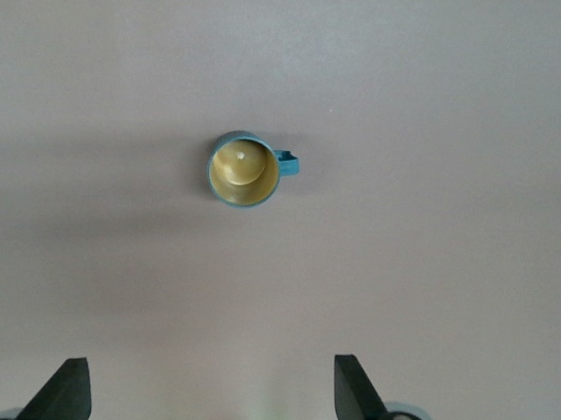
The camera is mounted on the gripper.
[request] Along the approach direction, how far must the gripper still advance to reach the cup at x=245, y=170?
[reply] ~39.4 centimeters
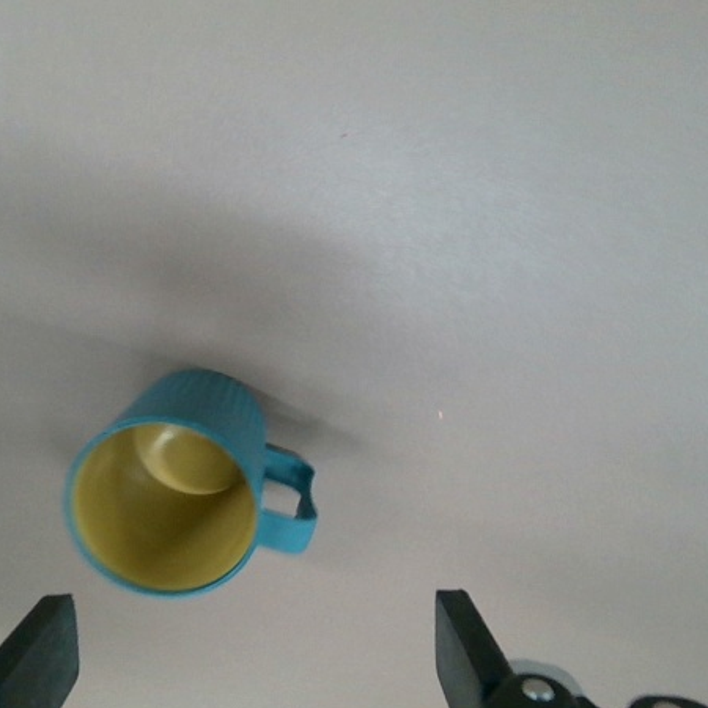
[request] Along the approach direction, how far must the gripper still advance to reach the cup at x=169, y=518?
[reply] ~14.6 centimeters
